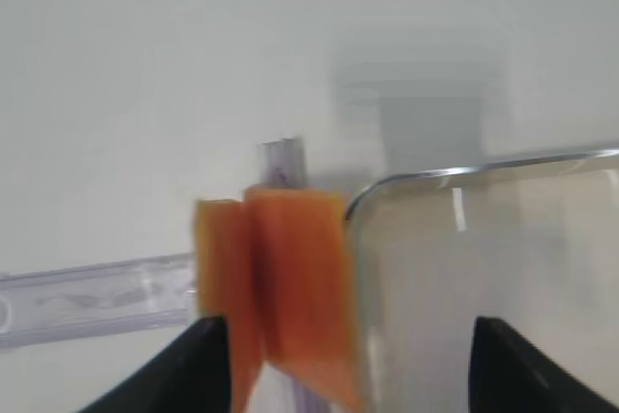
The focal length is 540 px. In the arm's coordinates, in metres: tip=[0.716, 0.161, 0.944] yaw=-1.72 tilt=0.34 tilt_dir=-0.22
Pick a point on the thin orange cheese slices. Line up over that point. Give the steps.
Thin orange cheese slices: pixel (286, 305)
Where the gripper would land: (343, 285)
Offset right in the image ≈ -0.022 m
Offset up in the image ≈ -0.013 m
Image right, in the arm's axes = (cos(yaw), sin(yaw)) = (cos(-1.72), sin(-1.72)) = (-0.149, -0.989)
Image up, in the arm's axes = (-sin(yaw), cos(yaw)) = (0.989, -0.149)
Move = offset right · image right + offset up · image up = -0.022 · (-0.149, -0.989) + (-0.013) · (0.989, -0.149) = (-0.010, 0.024) m
Target = tip + move = (0.716, 0.161) + (-0.010, 0.024) = (0.706, 0.185) m
Distance to move = √((-0.010)² + 0.024²) = 0.026 m
Lined up before moving (within 0.02 m)? 0.026 ≥ 0.02, so no
